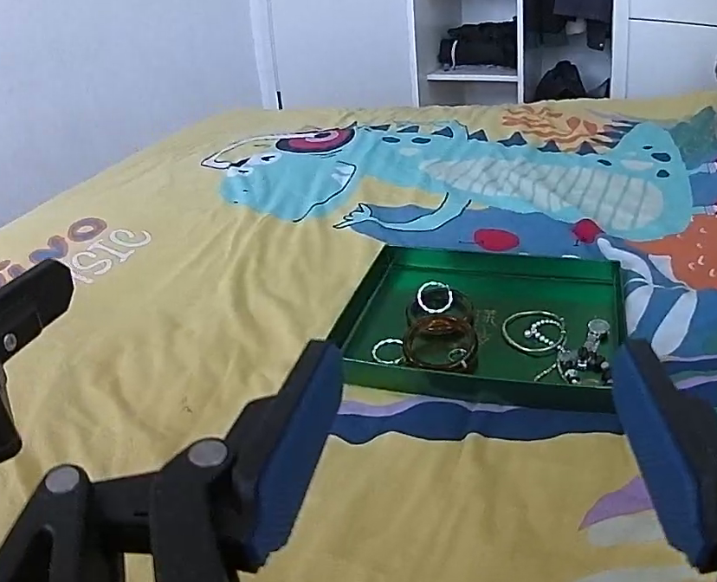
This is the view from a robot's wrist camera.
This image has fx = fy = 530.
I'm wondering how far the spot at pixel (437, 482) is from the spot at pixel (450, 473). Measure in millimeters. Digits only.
14
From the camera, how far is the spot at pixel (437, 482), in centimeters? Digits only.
41.9
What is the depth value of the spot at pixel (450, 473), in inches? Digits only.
16.6
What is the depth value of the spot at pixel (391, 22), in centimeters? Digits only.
226.4
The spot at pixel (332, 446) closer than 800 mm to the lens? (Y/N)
Y
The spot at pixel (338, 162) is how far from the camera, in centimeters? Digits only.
105.5
